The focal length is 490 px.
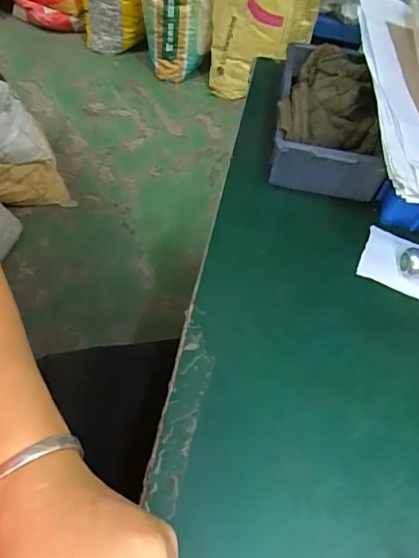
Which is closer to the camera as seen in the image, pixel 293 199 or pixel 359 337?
pixel 359 337

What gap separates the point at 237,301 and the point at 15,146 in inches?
40.43

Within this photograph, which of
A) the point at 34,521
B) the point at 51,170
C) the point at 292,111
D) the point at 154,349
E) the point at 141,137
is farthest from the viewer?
the point at 141,137

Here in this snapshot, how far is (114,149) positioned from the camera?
146.0cm

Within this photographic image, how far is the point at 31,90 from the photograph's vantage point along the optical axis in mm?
1661

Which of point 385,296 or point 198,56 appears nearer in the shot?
point 385,296

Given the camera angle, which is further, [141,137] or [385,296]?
[141,137]

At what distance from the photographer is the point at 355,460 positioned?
311 millimetres

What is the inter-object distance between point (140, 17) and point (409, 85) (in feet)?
5.018

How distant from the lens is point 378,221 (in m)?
0.405

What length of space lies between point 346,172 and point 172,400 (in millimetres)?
219

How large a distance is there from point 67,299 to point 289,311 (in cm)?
91.8

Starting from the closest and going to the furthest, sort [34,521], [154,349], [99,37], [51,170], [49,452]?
1. [34,521]
2. [49,452]
3. [154,349]
4. [51,170]
5. [99,37]

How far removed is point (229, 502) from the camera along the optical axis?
11.47 inches

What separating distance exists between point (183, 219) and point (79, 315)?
1.242 feet

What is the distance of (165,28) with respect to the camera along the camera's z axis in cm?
155.5

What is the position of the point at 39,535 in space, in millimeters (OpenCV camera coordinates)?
(-70, 105, 205)

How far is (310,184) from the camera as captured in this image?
408mm

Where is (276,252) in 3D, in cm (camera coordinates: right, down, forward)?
(5.3, -2.2, 38.8)

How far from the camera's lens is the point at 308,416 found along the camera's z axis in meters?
0.322

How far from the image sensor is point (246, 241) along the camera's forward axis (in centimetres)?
38.7

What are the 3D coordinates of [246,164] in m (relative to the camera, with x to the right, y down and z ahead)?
(0.032, -0.102, 0.428)

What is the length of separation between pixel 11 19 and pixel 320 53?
1994 millimetres
